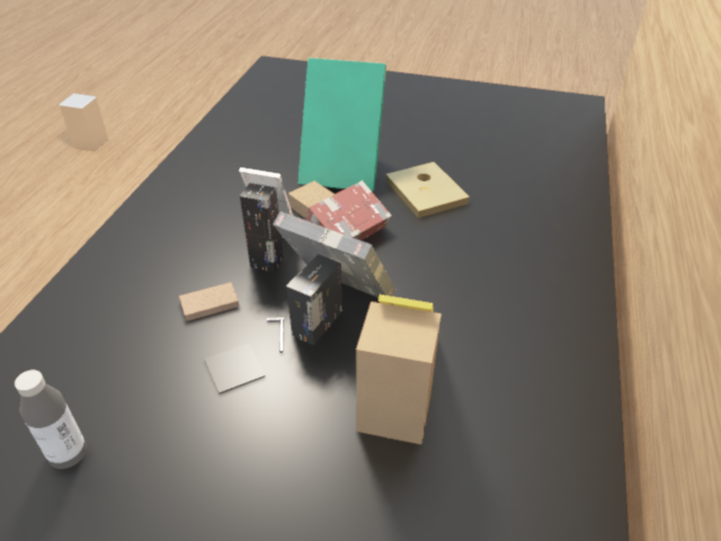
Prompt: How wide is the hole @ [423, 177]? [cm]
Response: ~3.1 centimetres

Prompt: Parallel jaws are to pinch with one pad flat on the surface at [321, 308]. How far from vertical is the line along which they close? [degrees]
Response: ~90°

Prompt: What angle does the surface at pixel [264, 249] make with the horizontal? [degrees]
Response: ~90°

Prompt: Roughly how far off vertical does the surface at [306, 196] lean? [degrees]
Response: ~89°

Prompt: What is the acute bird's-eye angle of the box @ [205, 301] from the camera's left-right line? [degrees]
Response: ~23°

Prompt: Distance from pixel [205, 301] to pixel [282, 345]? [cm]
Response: ~16.4 centimetres

